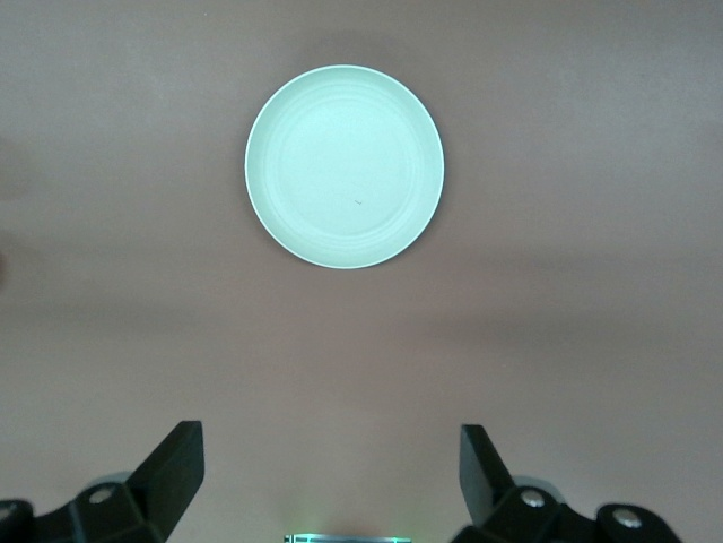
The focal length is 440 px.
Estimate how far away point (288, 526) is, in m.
0.659
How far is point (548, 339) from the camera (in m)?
0.574
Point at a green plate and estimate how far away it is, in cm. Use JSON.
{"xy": [345, 158], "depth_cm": 51.0}
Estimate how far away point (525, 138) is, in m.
0.509
